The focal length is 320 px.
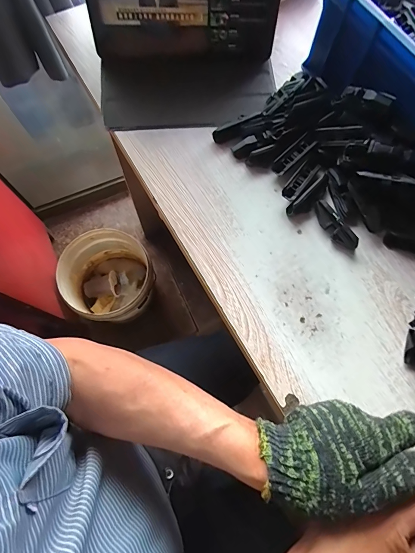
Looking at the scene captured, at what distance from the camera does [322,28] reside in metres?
0.427

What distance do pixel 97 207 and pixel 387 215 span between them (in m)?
1.068

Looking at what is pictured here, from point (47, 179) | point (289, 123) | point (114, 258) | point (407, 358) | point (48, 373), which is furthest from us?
point (47, 179)

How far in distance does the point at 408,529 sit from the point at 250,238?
1.013 ft

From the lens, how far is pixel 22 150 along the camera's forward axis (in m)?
1.150

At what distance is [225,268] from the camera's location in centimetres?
39.8

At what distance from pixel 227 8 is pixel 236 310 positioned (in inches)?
16.03

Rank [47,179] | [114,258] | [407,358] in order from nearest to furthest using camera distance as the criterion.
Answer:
[407,358] → [114,258] → [47,179]

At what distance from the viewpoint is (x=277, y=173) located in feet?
1.409

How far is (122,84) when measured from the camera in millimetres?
459

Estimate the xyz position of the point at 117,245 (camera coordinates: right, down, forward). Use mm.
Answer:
(-294, -102, 1055)

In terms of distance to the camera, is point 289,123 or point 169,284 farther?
point 169,284

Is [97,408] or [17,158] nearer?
[97,408]

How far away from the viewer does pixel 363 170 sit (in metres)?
0.387

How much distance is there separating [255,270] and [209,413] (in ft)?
0.576

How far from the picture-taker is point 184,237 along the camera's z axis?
0.413 m

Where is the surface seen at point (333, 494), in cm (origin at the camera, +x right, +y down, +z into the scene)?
(9.7, 16.8, 25.0)

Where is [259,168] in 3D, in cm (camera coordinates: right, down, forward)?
(7.0, -14.6, 43.6)

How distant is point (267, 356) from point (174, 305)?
0.793 m

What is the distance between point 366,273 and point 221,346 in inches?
11.46

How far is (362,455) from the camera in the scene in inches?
9.92

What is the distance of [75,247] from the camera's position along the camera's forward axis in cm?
93.9

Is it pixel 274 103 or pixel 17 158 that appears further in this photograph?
pixel 17 158
